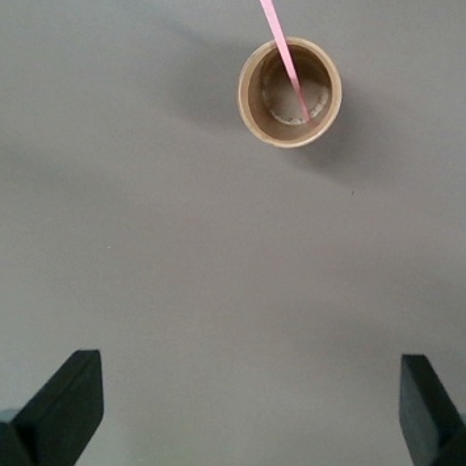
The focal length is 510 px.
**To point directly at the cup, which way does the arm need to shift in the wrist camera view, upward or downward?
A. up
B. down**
A

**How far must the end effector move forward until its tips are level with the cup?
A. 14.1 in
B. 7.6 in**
A

